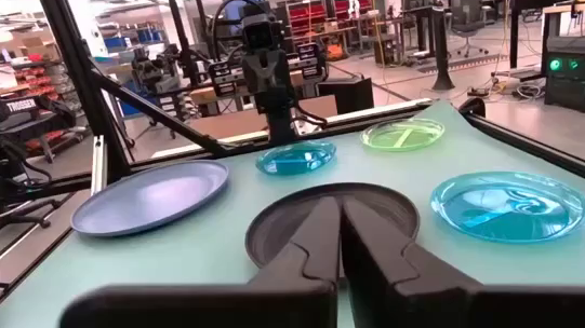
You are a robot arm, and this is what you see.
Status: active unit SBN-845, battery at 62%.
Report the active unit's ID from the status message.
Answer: SBN-845
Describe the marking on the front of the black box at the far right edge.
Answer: glowing green circles
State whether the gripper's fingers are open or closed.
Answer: The gripper's fingers are closed together.
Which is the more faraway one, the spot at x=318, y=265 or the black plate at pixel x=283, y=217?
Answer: black plate at pixel x=283, y=217
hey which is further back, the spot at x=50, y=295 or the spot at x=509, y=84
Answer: spot at x=509, y=84
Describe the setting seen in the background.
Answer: a workshop or robotics lab
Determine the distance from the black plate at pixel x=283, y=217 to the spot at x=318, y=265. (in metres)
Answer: 0.39
